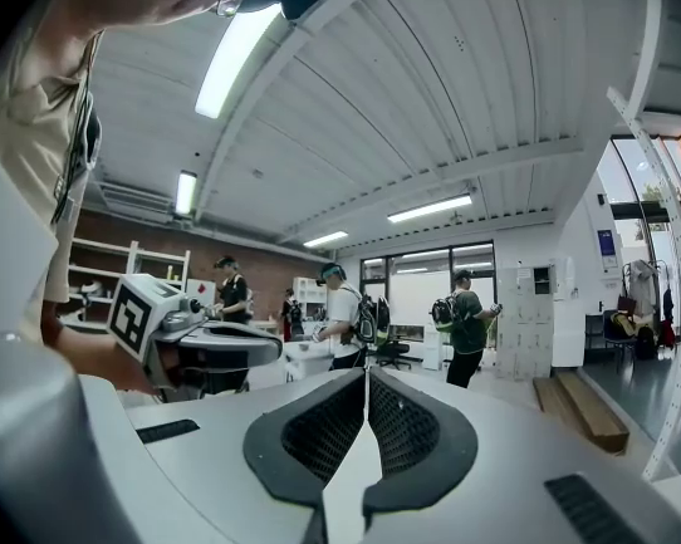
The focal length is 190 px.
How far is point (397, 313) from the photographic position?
4.706 meters

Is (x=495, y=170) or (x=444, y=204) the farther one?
(x=444, y=204)

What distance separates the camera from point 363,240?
5188 millimetres

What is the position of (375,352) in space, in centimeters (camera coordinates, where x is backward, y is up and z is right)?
(-430.7, -194.6, 80.5)

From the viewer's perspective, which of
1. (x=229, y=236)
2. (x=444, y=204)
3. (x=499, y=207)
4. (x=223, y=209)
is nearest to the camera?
(x=444, y=204)

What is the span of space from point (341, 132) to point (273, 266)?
158.16 inches

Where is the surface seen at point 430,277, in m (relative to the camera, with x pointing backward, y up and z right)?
(-4.200, -0.115, 2.129)

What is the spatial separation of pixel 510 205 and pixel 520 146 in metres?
1.571

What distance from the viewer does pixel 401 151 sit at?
191.3cm

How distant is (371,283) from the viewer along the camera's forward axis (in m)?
5.251

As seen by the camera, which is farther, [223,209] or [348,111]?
[223,209]

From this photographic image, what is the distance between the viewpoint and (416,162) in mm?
2049

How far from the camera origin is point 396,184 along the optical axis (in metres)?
2.472

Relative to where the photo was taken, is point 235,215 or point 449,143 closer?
point 449,143

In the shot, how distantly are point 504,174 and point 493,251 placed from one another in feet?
6.108

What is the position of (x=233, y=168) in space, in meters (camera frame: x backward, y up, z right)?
(-2.349, 1.427, -1.526)

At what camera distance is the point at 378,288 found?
5.067 meters

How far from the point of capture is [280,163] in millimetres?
2288

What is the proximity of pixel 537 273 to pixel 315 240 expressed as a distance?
4233 mm

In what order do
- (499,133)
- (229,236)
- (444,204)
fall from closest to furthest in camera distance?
1. (499,133)
2. (444,204)
3. (229,236)

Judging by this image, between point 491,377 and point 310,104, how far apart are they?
445.2 centimetres

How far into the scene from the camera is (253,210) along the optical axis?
141.92 inches

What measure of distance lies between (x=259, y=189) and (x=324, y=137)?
1.545 meters
